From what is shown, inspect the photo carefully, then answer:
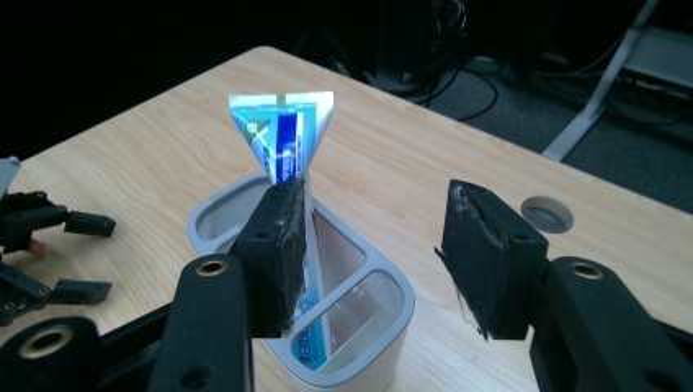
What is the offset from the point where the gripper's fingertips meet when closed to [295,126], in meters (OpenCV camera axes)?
(-0.036, -0.043, 0.077)

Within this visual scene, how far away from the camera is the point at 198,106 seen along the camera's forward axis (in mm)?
516

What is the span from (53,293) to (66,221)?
8.4 cm

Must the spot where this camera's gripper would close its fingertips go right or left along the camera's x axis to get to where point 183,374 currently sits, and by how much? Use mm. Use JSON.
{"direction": "left", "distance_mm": 30}

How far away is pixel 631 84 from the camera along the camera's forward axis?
1.63 m

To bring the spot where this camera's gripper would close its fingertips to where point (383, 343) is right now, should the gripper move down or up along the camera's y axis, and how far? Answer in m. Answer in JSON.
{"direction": "down", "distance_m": 0.065}

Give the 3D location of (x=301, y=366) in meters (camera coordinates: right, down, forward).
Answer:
(-0.021, 0.080, 0.166)

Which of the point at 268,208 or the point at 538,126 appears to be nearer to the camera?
the point at 268,208

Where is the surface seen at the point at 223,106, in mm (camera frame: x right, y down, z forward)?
(-177, -128, 513)

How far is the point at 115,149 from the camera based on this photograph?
459mm

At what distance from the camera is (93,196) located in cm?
40.4

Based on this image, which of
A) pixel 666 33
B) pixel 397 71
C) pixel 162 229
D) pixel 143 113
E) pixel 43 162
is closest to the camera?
pixel 162 229

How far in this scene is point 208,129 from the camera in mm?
478

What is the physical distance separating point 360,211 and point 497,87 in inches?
62.44

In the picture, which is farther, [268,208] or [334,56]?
[334,56]

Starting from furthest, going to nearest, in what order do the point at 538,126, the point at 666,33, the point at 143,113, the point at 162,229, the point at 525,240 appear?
the point at 538,126, the point at 666,33, the point at 143,113, the point at 162,229, the point at 525,240

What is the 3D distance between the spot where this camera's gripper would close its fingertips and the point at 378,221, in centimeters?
25.3

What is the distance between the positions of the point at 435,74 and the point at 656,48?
804 millimetres

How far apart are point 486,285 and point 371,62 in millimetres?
1693

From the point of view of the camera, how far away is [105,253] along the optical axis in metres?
0.35

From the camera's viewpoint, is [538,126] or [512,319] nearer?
[512,319]

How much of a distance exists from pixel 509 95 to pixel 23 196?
1.75 m

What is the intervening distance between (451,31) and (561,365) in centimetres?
188.3

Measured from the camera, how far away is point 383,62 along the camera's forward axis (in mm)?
1670

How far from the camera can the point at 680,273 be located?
31.0 centimetres

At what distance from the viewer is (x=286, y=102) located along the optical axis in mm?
193

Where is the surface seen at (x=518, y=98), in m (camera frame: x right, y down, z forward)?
(0.793, -0.444, 1.620)
